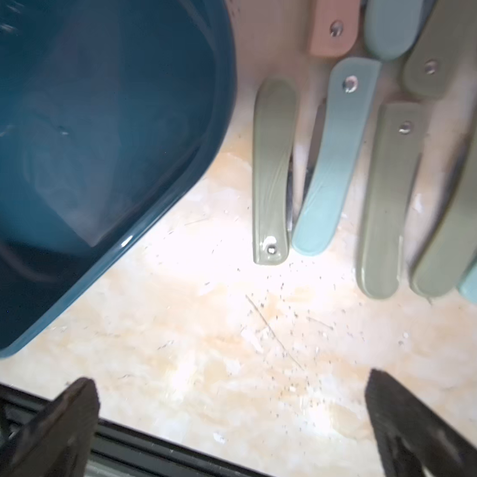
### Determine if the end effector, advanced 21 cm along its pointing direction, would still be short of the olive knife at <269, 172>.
No

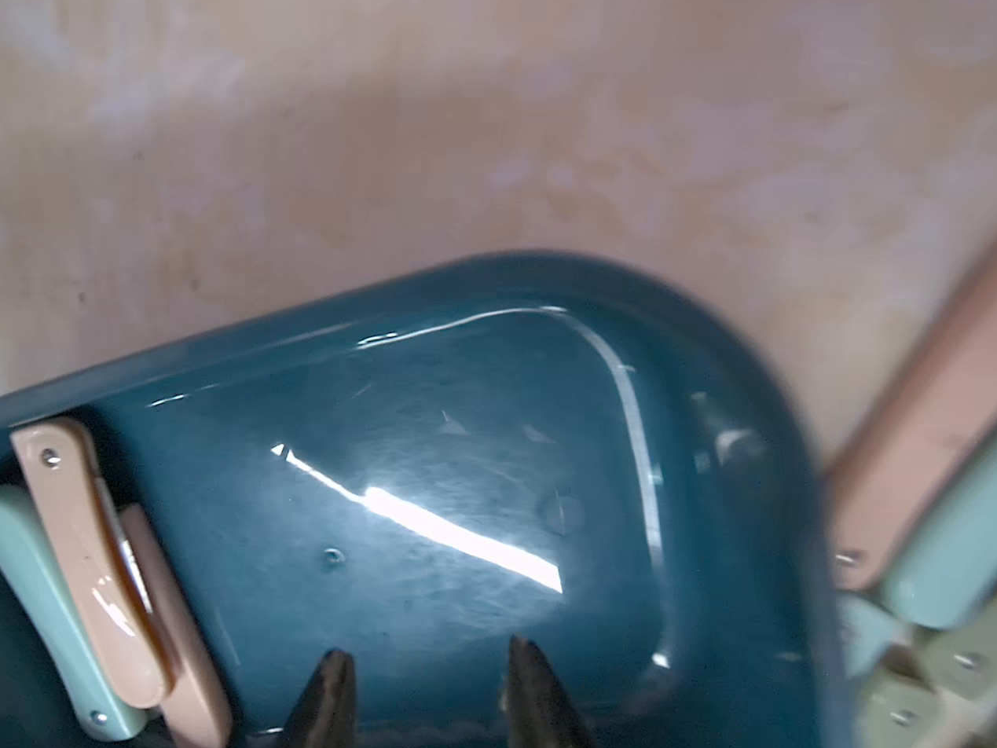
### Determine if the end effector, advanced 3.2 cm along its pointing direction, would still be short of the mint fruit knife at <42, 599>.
Yes

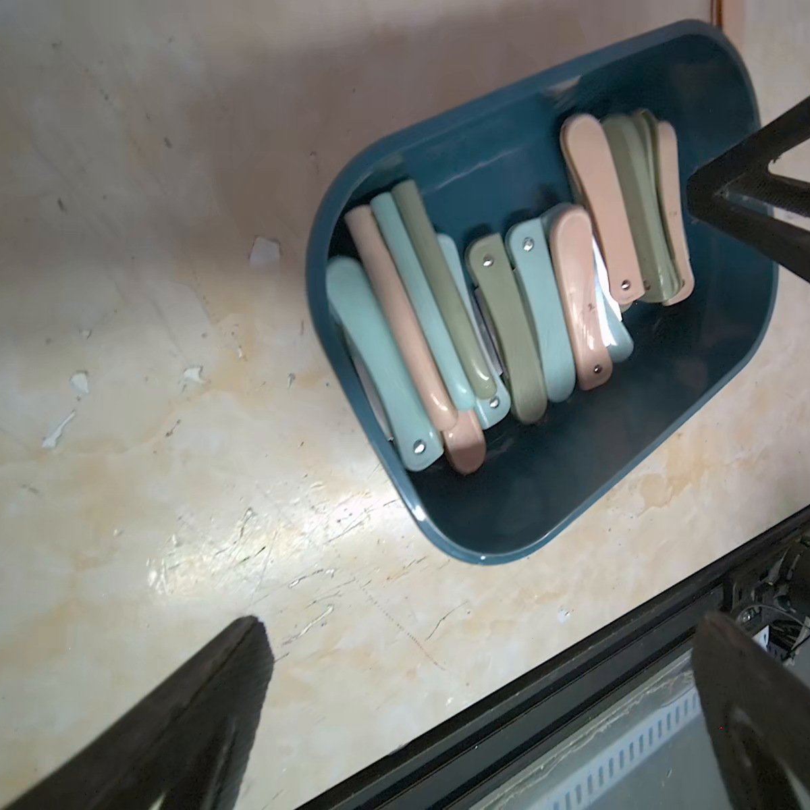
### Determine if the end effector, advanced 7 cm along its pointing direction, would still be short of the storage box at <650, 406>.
Yes

